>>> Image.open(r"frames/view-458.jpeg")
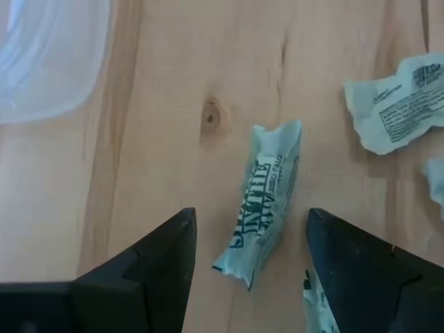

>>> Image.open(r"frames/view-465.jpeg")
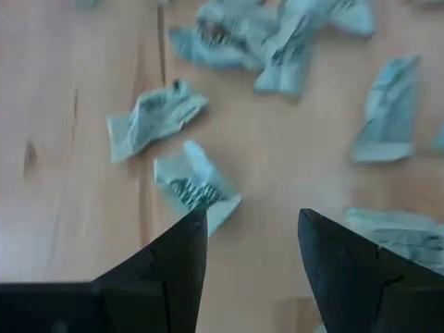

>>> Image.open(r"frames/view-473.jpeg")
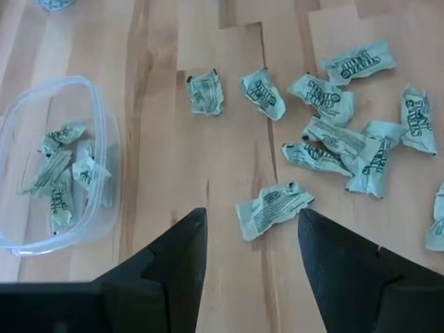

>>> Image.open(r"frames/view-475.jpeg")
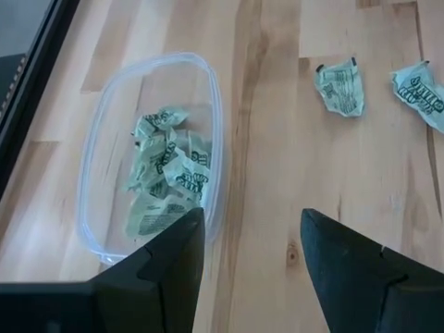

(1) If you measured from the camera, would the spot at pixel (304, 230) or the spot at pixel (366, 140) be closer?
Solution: That's the spot at pixel (304, 230).
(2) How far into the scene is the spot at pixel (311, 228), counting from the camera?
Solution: It's 9.3 centimeters away.
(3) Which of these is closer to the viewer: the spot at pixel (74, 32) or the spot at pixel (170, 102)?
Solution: Pretty sure it's the spot at pixel (170, 102).
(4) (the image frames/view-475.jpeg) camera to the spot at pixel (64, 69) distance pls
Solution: I'd estimate 33.1 centimeters.
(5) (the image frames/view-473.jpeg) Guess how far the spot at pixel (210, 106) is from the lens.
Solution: Approximately 26.7 centimeters.
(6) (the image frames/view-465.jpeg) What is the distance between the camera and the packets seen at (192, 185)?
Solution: Roughly 14.6 centimeters from the viewpoint.
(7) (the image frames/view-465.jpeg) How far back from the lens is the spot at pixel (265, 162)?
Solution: The depth is 14.8 centimeters.
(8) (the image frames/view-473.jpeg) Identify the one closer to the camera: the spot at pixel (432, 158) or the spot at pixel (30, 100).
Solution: That's the spot at pixel (432, 158).
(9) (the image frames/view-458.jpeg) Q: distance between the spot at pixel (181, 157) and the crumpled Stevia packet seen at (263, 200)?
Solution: I'd say 3.8 centimeters.
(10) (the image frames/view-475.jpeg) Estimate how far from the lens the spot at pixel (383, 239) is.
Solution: Around 17.3 centimeters.
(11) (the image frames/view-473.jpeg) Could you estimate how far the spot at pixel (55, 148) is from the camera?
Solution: Looks like 28.2 centimeters.
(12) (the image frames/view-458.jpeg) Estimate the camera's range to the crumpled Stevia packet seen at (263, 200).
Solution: That's 10.3 centimeters.
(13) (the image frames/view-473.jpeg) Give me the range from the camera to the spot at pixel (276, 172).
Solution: Its depth is about 23.4 centimeters.
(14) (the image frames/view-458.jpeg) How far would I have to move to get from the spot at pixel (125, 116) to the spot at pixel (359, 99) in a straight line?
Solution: It's about 9.3 centimeters.
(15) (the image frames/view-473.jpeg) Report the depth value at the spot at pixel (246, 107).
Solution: 26.2 centimeters.
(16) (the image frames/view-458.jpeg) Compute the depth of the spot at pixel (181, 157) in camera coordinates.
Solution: Estimated at 11.9 centimeters.
